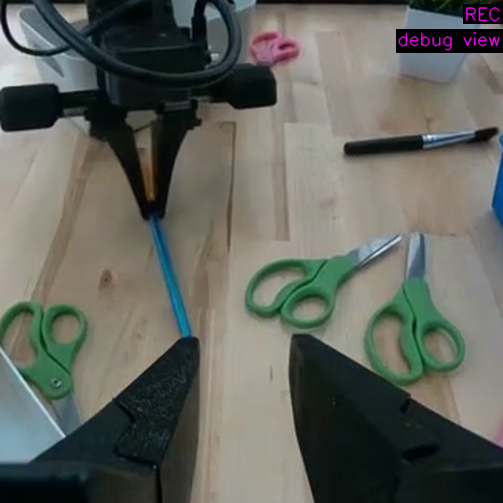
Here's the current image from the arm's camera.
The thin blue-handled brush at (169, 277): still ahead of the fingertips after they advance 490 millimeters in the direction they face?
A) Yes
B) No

B

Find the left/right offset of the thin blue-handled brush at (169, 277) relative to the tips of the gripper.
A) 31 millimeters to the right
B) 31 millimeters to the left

B

